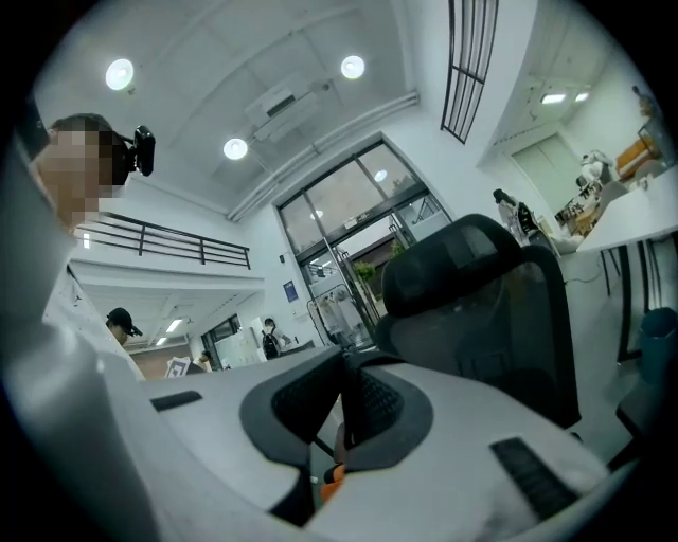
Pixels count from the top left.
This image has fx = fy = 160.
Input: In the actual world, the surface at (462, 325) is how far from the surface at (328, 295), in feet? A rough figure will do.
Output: 10 ft
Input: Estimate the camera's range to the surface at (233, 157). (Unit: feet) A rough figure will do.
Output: 9 ft
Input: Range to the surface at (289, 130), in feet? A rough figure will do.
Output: 10 ft
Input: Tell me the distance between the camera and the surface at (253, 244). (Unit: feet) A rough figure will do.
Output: 14 ft
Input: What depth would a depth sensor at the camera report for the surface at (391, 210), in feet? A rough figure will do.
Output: 11 ft
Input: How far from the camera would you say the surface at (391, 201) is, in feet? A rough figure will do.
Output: 11 ft
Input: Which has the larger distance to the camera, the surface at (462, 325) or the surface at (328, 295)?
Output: The surface at (328, 295)
